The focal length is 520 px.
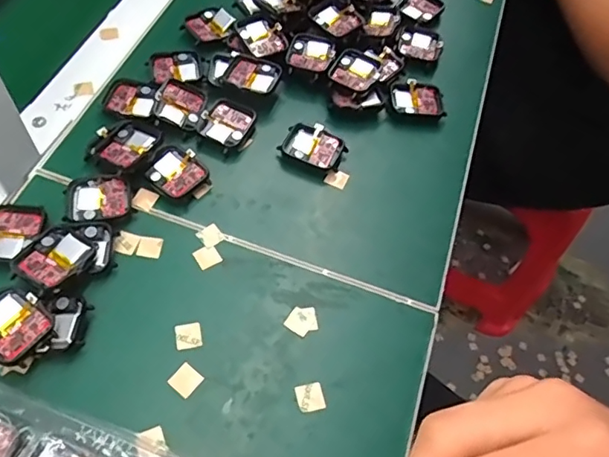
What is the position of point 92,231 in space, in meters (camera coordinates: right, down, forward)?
(-0.140, 0.002, 0.339)

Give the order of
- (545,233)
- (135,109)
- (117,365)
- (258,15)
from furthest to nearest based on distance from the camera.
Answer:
(545,233)
(258,15)
(135,109)
(117,365)

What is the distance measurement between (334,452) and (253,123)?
24.6 centimetres

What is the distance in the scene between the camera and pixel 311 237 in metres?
0.37

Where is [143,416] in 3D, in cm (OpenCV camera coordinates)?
(-9.2, 10.7, 29.3)

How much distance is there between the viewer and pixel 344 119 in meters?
0.43

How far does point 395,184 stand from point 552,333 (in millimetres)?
939

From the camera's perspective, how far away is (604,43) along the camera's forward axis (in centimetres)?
56.8

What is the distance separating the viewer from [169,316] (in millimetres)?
326

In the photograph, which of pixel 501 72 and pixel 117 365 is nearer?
pixel 117 365

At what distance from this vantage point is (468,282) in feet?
3.48

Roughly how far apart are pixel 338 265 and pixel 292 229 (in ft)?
0.14

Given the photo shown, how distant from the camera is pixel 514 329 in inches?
46.06

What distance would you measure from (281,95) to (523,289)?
0.79 metres

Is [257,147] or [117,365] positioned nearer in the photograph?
[117,365]

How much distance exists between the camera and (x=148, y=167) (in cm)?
36.8

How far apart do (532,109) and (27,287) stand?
1.842 ft

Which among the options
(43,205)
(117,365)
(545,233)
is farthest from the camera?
(545,233)

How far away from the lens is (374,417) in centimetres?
30.7

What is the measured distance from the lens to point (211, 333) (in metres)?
0.32

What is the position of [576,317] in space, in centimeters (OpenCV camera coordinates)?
(60.6, 19.8, 120.1)

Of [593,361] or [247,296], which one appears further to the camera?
[593,361]

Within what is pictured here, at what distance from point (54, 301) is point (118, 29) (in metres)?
0.26
